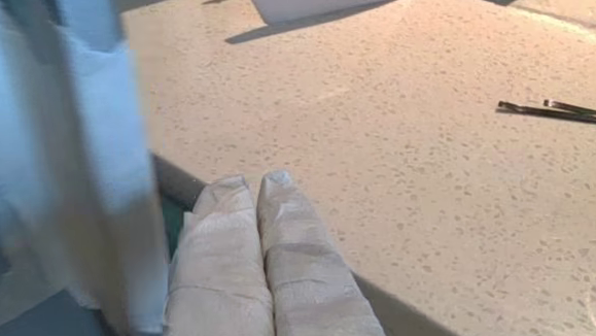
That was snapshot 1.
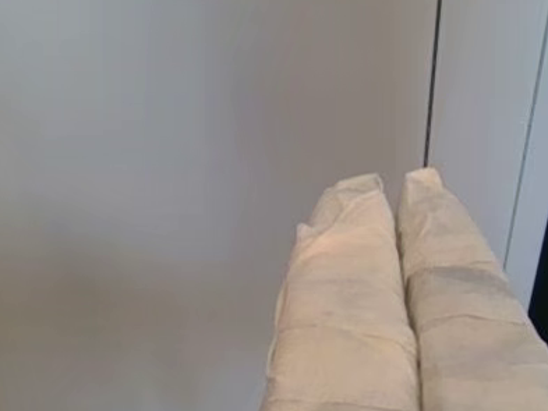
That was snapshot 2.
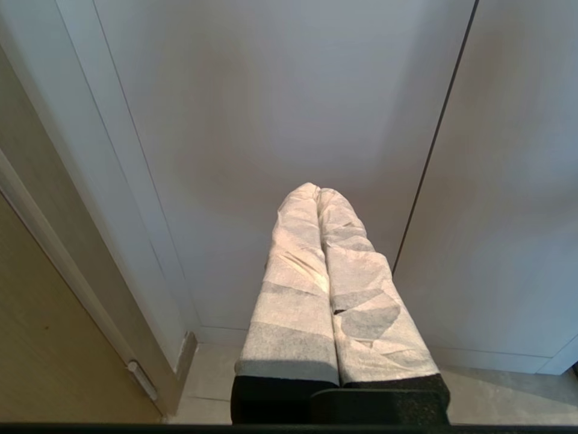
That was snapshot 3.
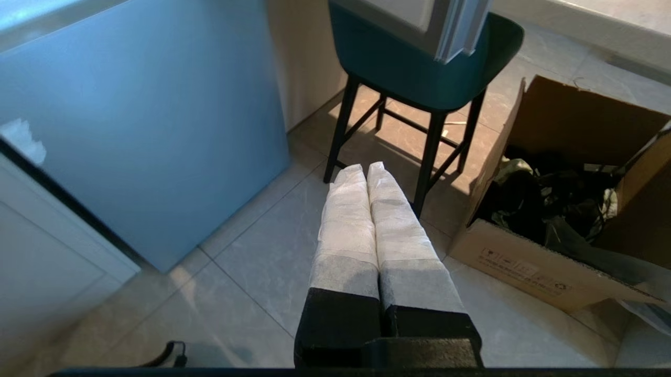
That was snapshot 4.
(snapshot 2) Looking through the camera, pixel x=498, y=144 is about 467mm away.
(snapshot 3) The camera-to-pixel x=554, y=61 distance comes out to 430mm.
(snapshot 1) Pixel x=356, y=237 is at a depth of 385mm.
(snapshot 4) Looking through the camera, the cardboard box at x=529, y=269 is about 951mm away.
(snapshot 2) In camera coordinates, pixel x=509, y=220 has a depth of 497mm.
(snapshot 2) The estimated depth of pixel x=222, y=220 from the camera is 538mm.
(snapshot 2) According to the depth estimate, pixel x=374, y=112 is 472mm from the camera.
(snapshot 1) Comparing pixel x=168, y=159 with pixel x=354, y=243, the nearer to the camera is pixel x=354, y=243.
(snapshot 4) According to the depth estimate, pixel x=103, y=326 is 1078mm from the camera.
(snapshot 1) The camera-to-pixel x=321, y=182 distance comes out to 422mm.
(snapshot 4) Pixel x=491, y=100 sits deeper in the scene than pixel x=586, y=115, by 606mm.
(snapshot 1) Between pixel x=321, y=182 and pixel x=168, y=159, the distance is 104mm.
